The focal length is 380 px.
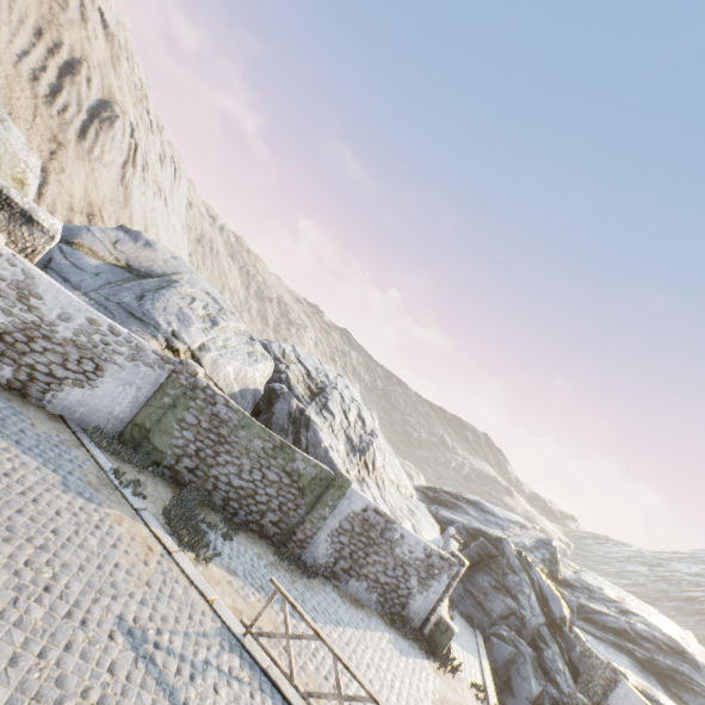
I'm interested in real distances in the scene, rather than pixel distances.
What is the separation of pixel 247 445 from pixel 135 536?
4267mm

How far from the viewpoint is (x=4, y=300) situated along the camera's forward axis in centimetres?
978

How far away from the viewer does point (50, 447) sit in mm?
9305

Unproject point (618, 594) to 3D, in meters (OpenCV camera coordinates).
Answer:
(20.97, 19.07, 30.38)

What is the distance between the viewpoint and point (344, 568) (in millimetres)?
13494

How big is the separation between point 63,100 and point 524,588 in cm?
4612

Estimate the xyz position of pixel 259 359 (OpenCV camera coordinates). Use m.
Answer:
(-4.10, 0.31, 16.86)

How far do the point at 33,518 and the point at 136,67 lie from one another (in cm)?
7086

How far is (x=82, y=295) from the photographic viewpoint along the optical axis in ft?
39.6

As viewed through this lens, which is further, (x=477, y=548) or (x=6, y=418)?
(x=477, y=548)

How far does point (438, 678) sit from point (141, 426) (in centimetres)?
1245

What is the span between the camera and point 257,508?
498 inches

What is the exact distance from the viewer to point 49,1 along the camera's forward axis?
31.7m

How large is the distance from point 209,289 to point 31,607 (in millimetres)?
15236

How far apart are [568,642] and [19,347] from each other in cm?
2755

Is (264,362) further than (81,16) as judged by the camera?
No

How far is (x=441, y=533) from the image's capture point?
89.7ft

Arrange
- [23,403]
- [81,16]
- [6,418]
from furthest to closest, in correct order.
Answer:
[81,16]
[23,403]
[6,418]

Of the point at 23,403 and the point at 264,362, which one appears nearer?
the point at 23,403

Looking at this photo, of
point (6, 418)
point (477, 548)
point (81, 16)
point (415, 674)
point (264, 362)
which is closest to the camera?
point (6, 418)

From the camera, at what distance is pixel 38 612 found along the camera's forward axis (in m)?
5.71

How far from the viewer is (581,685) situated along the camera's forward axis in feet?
63.4

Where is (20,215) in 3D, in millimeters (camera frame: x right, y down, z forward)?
(-9262, -3834, 10615)
